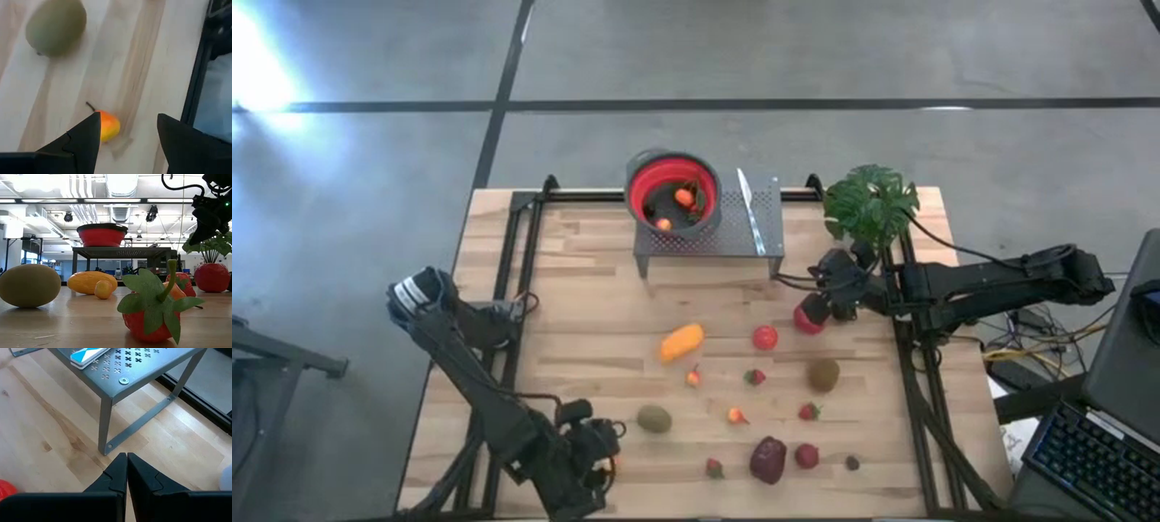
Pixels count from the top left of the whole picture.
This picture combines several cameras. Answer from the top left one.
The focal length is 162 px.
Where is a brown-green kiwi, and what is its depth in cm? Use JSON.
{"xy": [56, 26], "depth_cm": 15.6}
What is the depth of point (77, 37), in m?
0.18
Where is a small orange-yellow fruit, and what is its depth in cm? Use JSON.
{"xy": [105, 126], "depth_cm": 18.4}
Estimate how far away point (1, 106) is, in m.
0.18
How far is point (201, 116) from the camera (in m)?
0.23
